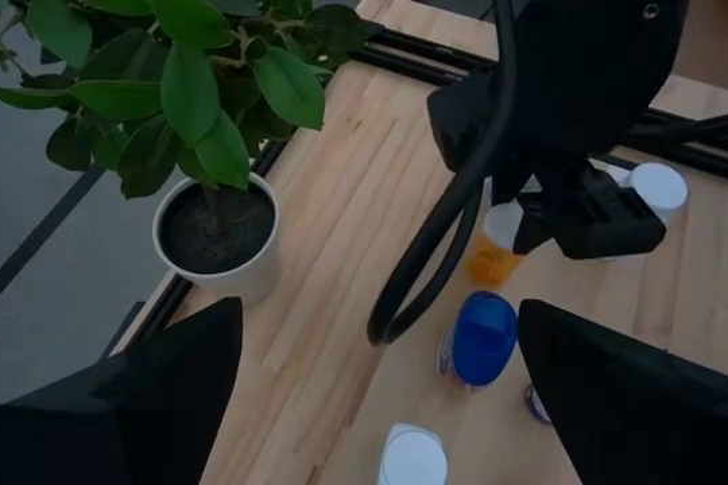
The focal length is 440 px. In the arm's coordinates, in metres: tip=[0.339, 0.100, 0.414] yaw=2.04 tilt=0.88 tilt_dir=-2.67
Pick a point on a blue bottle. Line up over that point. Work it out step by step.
Blue bottle: pixel (476, 345)
Spot straight below the gripper: (368, 445)
Error right in the image ~ 0.073 m
Error up in the image ~ 0.053 m
Image right, in the arm's axes = (cos(yaw), sin(yaw)) = (cos(2.04), sin(2.04)) = (-0.452, 0.892)
Image up, in the arm's axes = (-sin(yaw), cos(yaw)) = (-0.892, -0.452)
Move = error right * image right + error up * image up = 0.073 * (-0.452, 0.892) + 0.053 * (-0.892, -0.452) = (-0.080, 0.041) m
Goal = tip + move = (0.339, 0.100) + (-0.080, 0.041) = (0.259, 0.141) m
Distance to move = sqrt((-0.080)**2 + 0.041**2) = 0.090 m
Lined up to begin with (within 0.02 m)? 0.090 >= 0.02, so no
